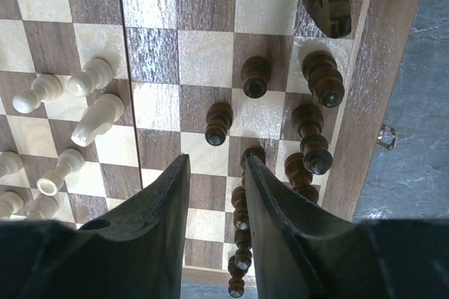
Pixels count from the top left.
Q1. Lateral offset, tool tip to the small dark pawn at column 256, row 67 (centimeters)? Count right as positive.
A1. 2.0

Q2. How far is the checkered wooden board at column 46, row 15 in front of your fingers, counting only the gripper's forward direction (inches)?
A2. 2.9

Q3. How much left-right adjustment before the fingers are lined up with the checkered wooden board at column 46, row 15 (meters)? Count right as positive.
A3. -0.092

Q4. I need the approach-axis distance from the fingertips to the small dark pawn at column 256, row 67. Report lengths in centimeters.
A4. 4.3

